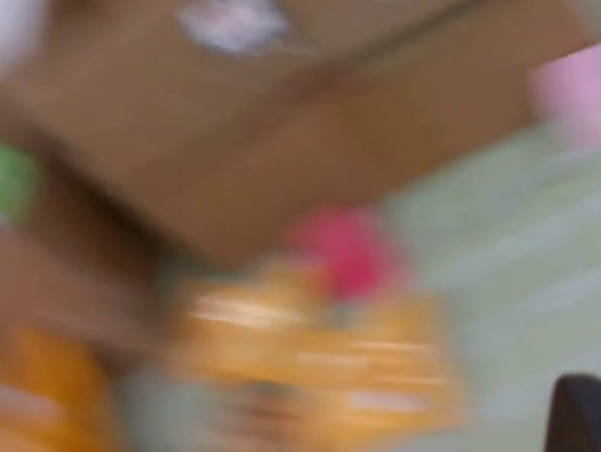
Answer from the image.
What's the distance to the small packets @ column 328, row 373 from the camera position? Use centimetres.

Looks like 47.8 centimetres.

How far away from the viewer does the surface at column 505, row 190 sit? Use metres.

0.512 metres or so.

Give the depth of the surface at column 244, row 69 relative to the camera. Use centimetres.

48.5 centimetres or so.

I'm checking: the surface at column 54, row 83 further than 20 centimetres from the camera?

Yes

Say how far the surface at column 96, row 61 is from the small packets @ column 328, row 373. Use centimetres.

About 20.0 centimetres.

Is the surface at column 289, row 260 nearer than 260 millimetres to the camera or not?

No

